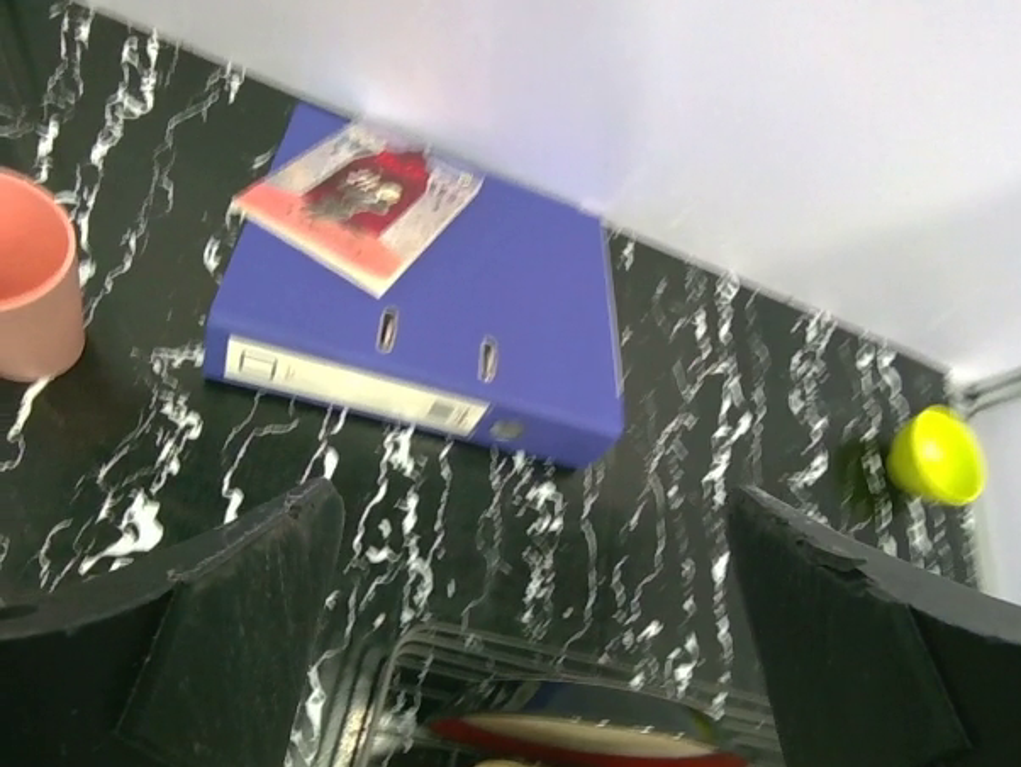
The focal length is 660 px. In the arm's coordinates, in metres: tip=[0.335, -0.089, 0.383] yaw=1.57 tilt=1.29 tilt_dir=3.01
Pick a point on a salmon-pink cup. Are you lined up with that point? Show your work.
Salmon-pink cup: at (43, 338)
Going straight down, the gripper lands at: (320, 625)
Gap right in the image ≈ -0.188 m
Gap up in the image ≈ 0.149 m
Image right, in the arm's axes = (cos(yaw), sin(yaw)) = (cos(1.57), sin(1.57)) = (0.001, 1.000)
Image up, in the arm's axes = (-sin(yaw), cos(yaw)) = (-1.000, 0.001)
Move = gap right × image right + gap up × image up = -0.188 × (0.001, 1.000) + 0.149 × (-1.000, 0.001) = (-0.149, -0.188) m
New position = tip + move = (0.335, -0.089) + (-0.149, -0.188) = (0.186, -0.277) m
Length of the move = √((-0.149)² + (-0.188)²) = 0.240 m
Lined up (within 0.02 m)? 0.240 ≥ 0.02, so no
